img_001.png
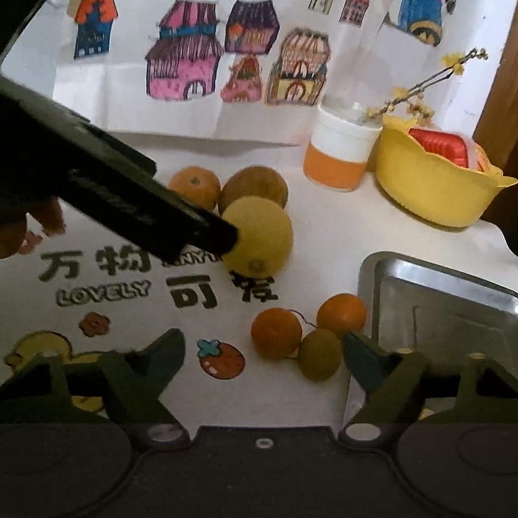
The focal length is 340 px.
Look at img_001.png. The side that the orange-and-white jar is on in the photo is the right.
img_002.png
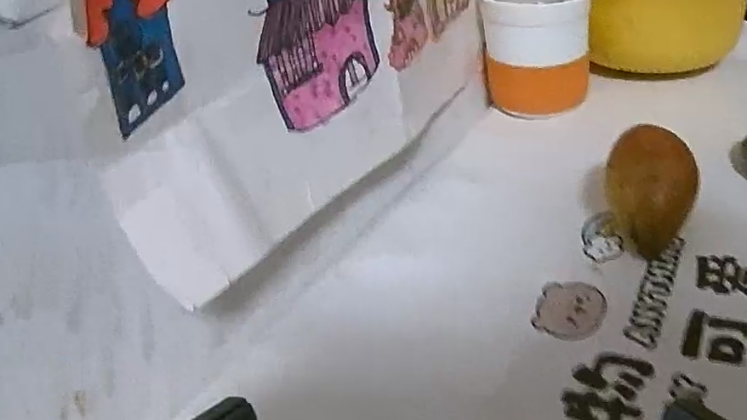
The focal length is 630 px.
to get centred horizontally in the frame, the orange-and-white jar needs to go left.
